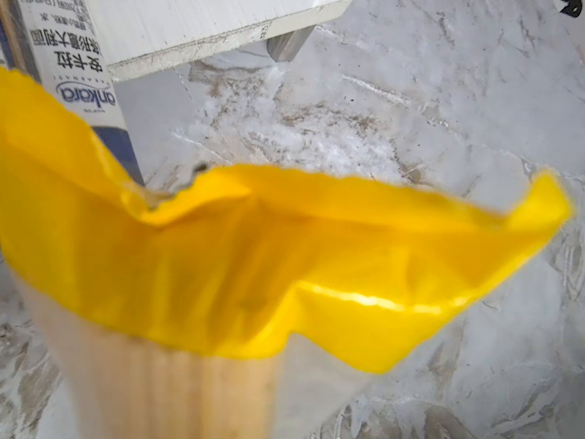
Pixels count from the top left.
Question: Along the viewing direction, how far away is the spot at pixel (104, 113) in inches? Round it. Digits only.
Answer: 7

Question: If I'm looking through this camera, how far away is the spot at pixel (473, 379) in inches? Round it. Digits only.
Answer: 13

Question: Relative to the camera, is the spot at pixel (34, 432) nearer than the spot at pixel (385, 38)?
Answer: Yes

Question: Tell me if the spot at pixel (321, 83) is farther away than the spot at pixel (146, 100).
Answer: Yes

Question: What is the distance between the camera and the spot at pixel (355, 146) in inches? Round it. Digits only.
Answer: 14

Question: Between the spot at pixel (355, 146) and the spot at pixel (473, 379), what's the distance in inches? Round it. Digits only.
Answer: 8

